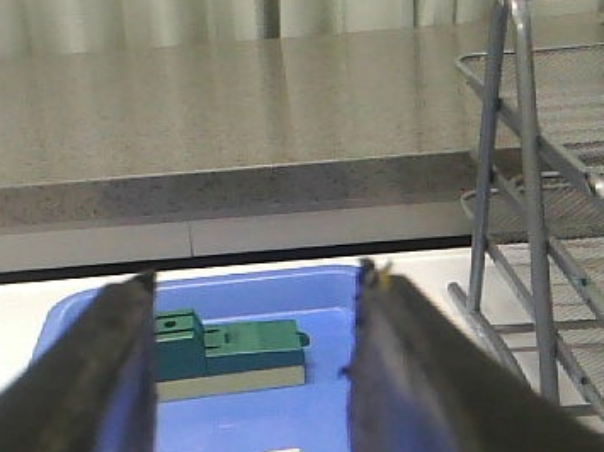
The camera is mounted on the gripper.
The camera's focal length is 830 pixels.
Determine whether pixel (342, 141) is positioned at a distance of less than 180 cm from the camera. Yes.
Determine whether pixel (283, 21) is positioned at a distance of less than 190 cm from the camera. Yes.
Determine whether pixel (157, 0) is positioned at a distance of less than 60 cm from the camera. No.
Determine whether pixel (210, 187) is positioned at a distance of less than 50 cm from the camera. No.
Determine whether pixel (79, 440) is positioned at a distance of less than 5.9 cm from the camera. No.
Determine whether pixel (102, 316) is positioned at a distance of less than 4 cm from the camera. No.
